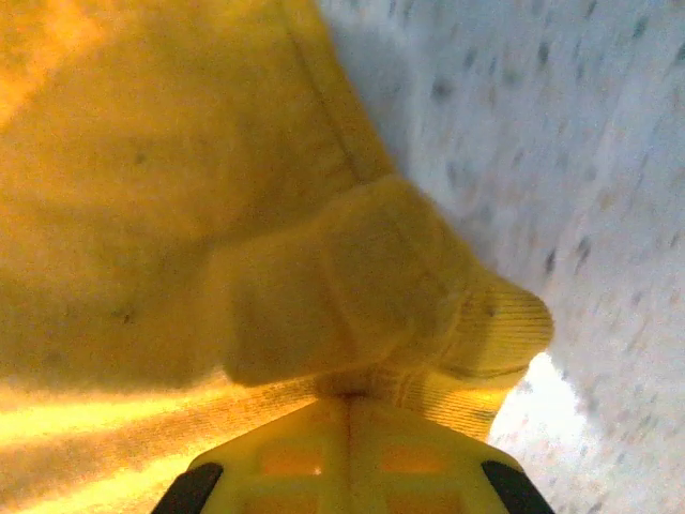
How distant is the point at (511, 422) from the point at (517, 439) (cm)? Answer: Taking depth into account, the point at (517, 439) and the point at (511, 422) are 0.5 cm apart.
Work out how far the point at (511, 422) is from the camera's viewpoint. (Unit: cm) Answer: Measured from the camera, the point at (511, 422) is 9.2 cm away.
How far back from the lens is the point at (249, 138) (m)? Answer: Measured from the camera, the point at (249, 138) is 0.078 m away.
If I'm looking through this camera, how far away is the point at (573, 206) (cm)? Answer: The point at (573, 206) lies at roughly 7.8 cm from the camera.
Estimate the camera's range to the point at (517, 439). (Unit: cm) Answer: From where the picture was taken, the point at (517, 439) is about 9.4 cm away.
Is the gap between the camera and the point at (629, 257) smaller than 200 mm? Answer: Yes.
